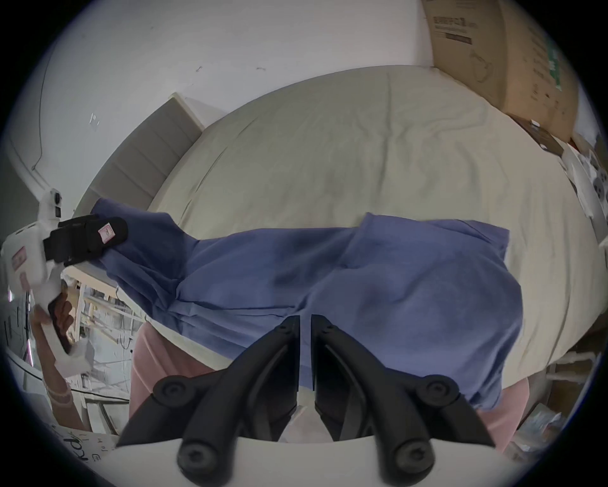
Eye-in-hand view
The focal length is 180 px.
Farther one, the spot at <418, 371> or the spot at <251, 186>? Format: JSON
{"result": "spot at <251, 186>"}
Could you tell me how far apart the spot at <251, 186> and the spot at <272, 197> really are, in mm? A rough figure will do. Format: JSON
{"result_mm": 76}
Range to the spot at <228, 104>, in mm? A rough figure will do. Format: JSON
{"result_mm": 852}
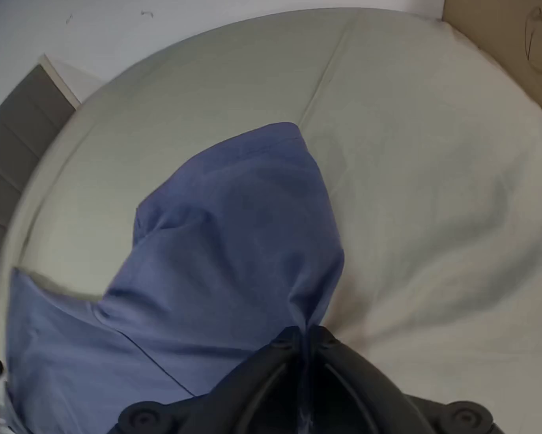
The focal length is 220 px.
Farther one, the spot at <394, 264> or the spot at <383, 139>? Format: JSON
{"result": "spot at <383, 139>"}
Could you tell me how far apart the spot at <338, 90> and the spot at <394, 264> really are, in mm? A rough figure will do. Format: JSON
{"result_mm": 180}
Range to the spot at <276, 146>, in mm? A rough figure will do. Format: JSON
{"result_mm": 152}
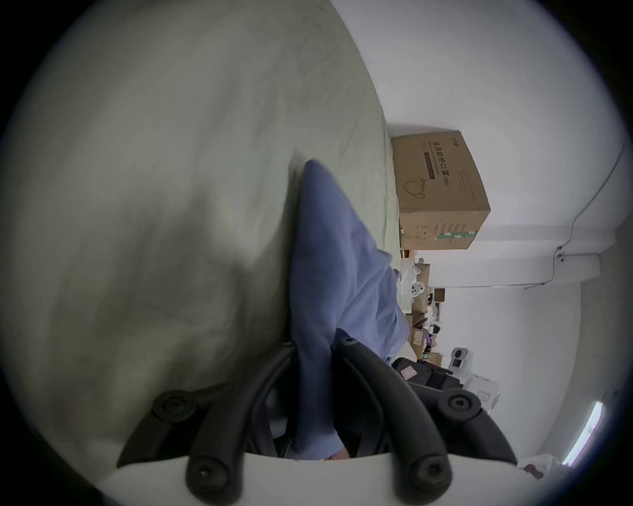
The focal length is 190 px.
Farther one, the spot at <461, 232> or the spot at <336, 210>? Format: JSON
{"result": "spot at <461, 232>"}
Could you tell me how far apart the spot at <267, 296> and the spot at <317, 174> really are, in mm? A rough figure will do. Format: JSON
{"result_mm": 79}
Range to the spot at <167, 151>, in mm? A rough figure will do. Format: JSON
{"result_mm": 44}
